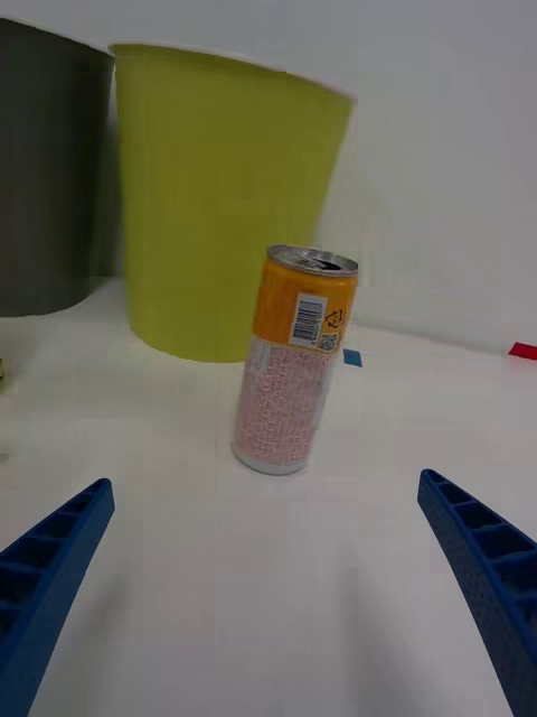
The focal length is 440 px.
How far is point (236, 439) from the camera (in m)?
0.279
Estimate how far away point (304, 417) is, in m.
0.256
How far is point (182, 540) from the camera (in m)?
0.220
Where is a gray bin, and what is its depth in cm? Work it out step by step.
Pixel: (46, 169)
Edges: (60, 36), (60, 310)
Size in pixels = 310 - 36 = 274 px
Actual size ≈ 22.6 cm
Distance from the camera = focal length * actual size / size in pixels = 440 * 22.6 / 274 = 36.3 cm
